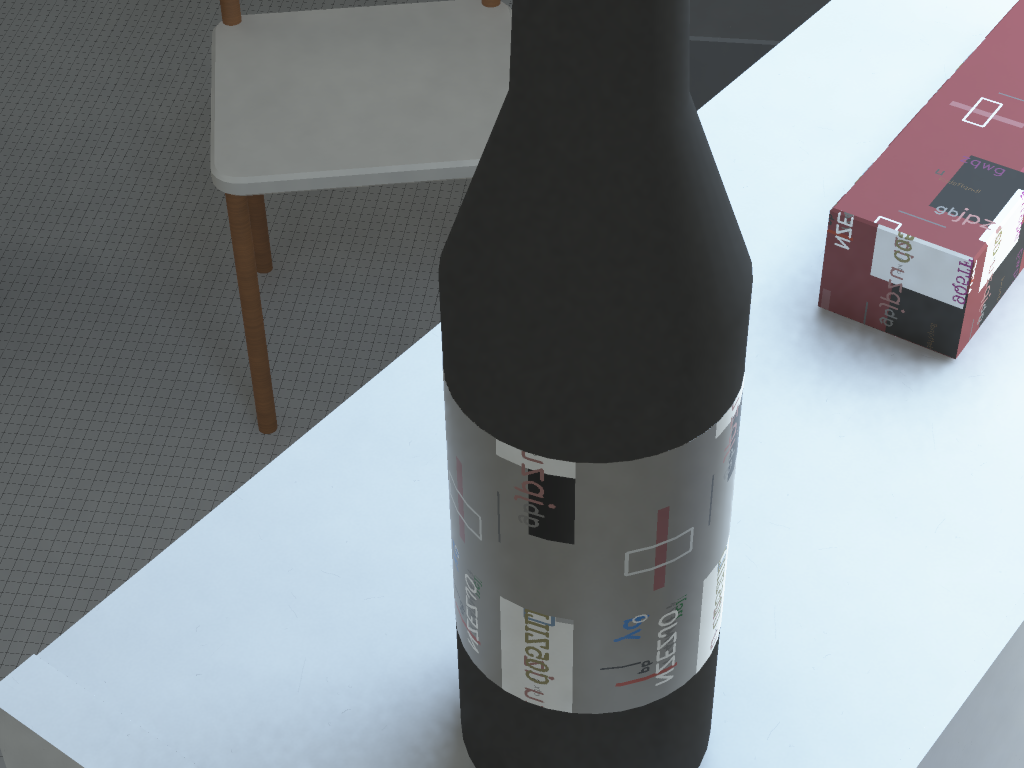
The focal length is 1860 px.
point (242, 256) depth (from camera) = 2.515 metres.
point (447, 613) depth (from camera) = 0.474 metres.
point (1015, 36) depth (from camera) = 0.604 metres.
